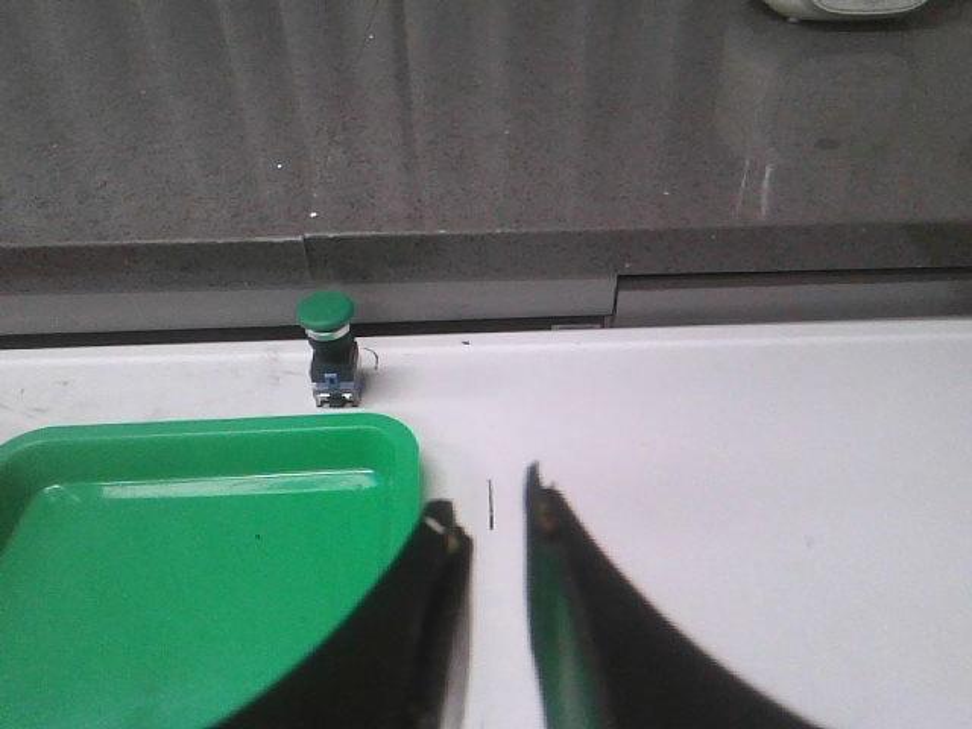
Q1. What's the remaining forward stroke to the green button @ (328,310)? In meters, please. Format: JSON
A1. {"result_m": 0.362}

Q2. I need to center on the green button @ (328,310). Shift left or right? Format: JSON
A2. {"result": "left"}

